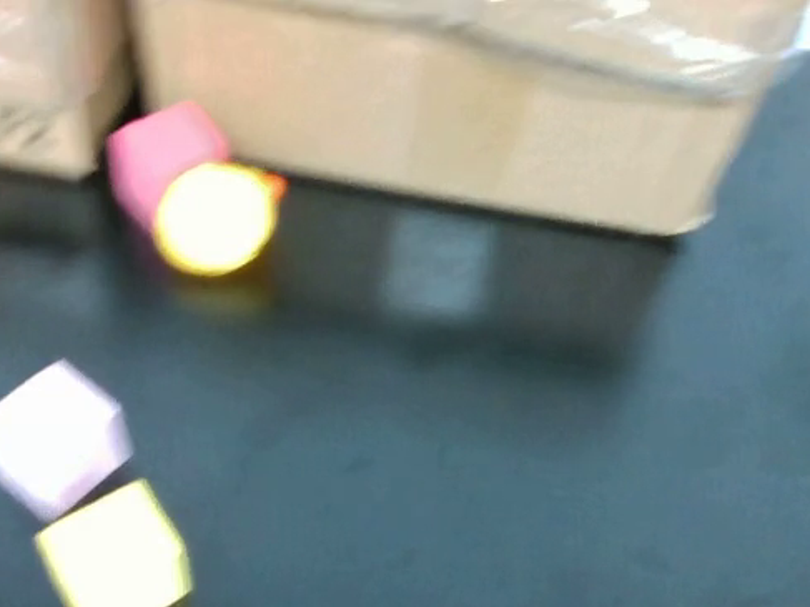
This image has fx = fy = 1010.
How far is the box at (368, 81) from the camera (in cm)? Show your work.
Actual size ≈ 27.9 cm
Opposite edges: (138, 42), (738, 145)
Apparent size = √((738 − 138)² + (145 − 42)²) = 609 px
Distance = focal length × actual size ÷ apparent size = 1010 × 27.9 ÷ 609 = 46.3 cm
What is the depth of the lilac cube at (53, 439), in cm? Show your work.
Actual size ≈ 4.8 cm
Opposite edges: (14, 392), (94, 488)
Apparent size = √((94 − 14)² + (488 − 392)²) = 125 px
Distance = focal length × actual size ÷ apparent size = 1010 × 4.8 ÷ 125 = 38.8 cm
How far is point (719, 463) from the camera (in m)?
0.446
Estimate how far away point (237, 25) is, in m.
0.449
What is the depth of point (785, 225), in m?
0.534
